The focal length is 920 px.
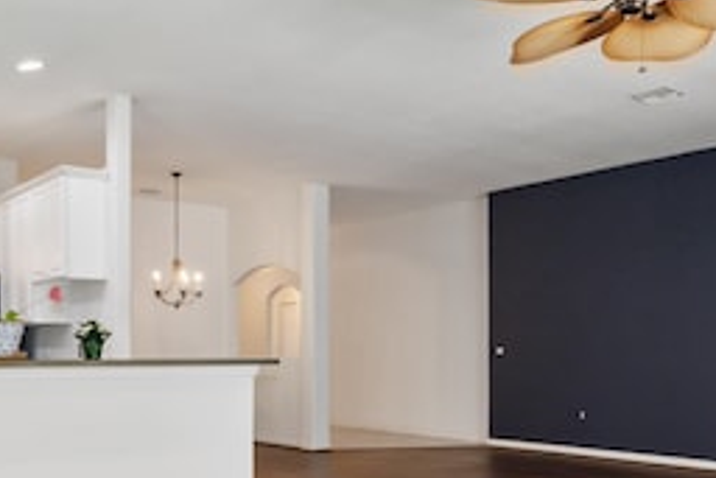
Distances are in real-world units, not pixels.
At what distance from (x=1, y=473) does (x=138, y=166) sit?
509 cm

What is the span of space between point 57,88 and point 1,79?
0.37 m

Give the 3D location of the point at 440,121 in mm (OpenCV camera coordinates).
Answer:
(624, -863, 7222)

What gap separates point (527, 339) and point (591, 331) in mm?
896

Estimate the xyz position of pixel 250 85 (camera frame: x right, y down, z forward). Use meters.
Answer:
(-0.70, -0.97, 6.18)

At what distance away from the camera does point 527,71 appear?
6.03 m

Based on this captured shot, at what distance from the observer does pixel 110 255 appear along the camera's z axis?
6646 millimetres

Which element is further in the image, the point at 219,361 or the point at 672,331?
the point at 672,331

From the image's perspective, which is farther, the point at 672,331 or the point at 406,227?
the point at 406,227

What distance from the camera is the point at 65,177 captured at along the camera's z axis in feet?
22.0

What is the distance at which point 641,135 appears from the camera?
7969 mm

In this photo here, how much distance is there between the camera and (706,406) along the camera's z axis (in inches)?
328

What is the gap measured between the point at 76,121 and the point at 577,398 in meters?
5.62

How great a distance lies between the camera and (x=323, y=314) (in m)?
9.95

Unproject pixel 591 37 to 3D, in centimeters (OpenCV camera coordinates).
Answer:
(96, -81, 399)

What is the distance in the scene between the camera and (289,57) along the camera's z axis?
18.4ft

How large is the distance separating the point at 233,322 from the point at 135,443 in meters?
6.17

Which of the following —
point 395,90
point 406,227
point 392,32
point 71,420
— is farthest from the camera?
point 406,227

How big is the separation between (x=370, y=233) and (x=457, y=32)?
7457 mm

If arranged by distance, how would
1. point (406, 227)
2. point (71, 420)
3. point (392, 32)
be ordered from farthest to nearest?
point (406, 227)
point (392, 32)
point (71, 420)

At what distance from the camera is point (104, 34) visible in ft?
16.8

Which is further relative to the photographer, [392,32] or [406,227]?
[406,227]

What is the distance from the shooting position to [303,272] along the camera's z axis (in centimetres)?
1002
